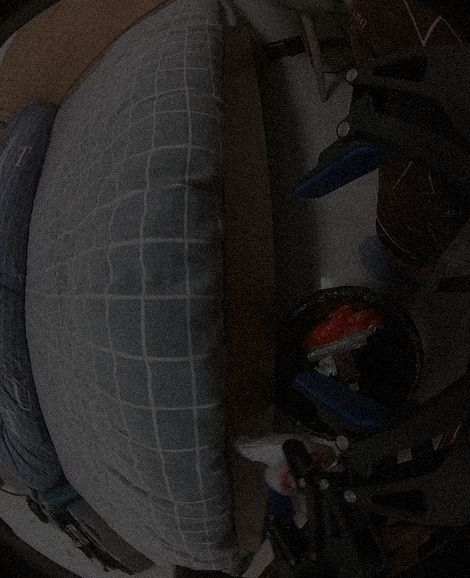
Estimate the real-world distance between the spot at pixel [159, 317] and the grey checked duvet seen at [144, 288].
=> ~2.5 cm
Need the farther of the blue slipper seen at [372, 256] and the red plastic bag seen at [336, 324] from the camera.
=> the blue slipper
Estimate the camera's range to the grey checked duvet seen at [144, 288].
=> ~16.4 cm
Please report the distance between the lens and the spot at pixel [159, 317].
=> ~16.3 cm
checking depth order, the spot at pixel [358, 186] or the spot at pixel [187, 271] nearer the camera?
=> the spot at pixel [187, 271]
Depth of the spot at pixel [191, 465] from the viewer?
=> ~16.3 cm
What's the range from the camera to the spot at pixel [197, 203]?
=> ~17.8 cm
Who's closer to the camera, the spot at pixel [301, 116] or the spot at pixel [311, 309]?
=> the spot at pixel [311, 309]
